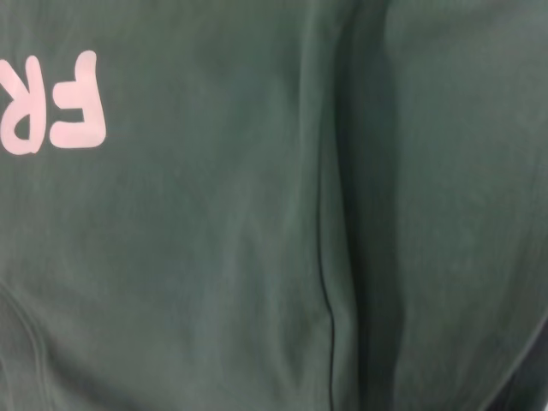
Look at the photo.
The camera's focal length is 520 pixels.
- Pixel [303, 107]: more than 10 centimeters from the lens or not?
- Yes
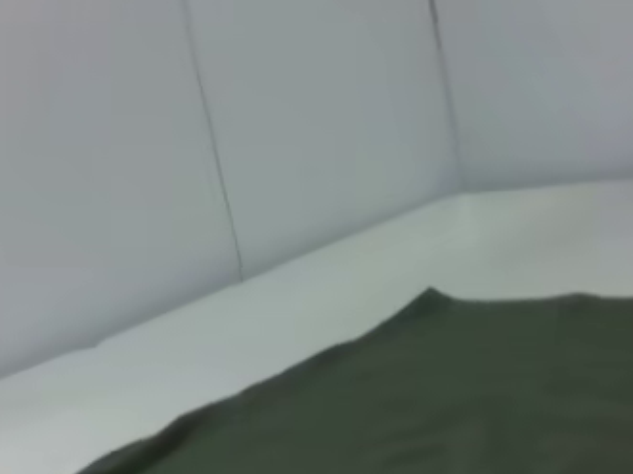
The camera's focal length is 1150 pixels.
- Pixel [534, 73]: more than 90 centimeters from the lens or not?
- Yes
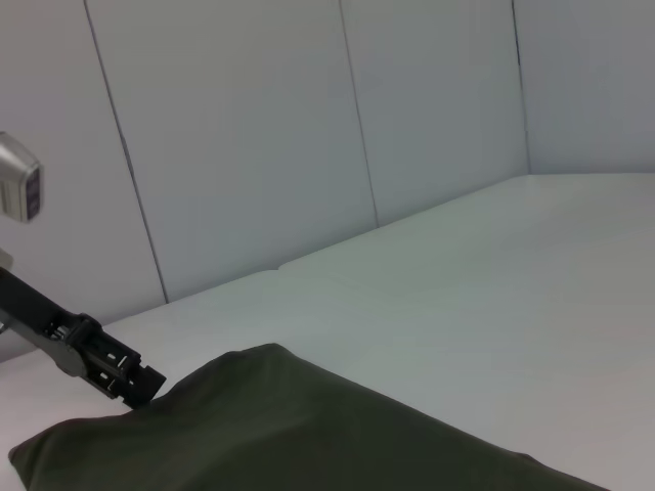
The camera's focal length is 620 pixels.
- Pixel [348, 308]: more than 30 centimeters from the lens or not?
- Yes
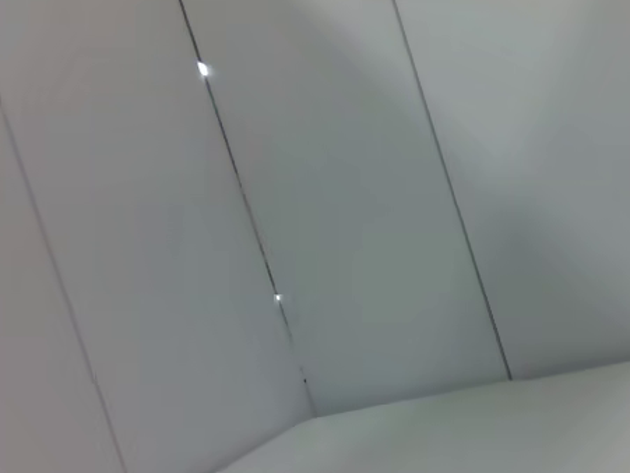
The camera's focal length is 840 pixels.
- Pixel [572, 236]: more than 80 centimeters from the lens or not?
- Yes
